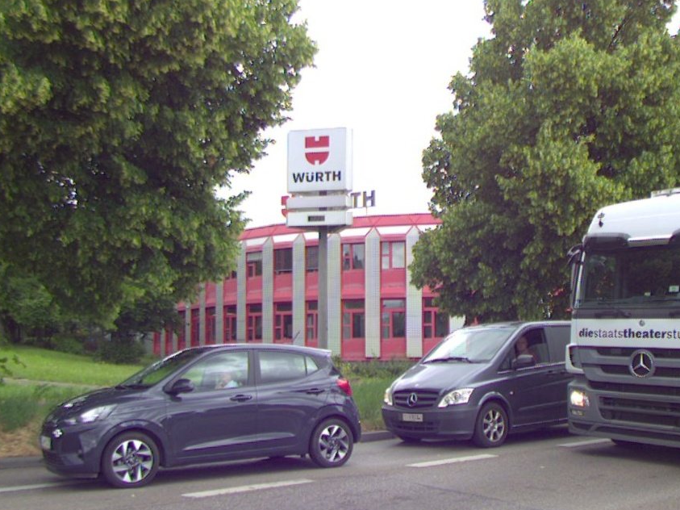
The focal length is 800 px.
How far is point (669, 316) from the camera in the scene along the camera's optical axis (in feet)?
31.3

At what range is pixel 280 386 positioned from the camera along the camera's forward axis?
916 cm

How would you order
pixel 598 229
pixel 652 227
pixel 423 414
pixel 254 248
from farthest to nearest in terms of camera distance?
pixel 254 248
pixel 423 414
pixel 598 229
pixel 652 227

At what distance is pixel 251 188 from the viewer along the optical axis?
1321 cm

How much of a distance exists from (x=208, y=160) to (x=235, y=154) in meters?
0.86

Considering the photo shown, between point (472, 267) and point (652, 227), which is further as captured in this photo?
point (472, 267)

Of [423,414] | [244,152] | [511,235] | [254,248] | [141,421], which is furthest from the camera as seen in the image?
[254,248]

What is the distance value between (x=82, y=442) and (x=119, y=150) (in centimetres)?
488

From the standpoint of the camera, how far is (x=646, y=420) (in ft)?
31.6

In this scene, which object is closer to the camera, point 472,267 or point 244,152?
point 244,152

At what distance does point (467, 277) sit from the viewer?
19.1m

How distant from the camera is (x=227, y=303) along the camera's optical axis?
4600 centimetres

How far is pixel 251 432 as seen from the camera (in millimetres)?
8923

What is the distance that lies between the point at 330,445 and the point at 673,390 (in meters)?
4.20

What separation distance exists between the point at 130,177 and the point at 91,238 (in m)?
1.01

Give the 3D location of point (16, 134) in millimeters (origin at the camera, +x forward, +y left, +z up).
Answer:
(9470, 3728, 1323)

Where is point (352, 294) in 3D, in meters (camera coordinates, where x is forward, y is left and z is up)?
(40.72, -0.68, -1.96)

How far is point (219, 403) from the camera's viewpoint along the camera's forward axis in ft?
28.6

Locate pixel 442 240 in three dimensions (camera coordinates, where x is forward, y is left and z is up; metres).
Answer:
(19.42, -2.49, 0.33)

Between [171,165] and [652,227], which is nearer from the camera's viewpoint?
[652,227]

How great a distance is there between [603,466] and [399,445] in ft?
10.5

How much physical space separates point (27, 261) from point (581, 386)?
376 inches

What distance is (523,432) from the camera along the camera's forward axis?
12.8 meters
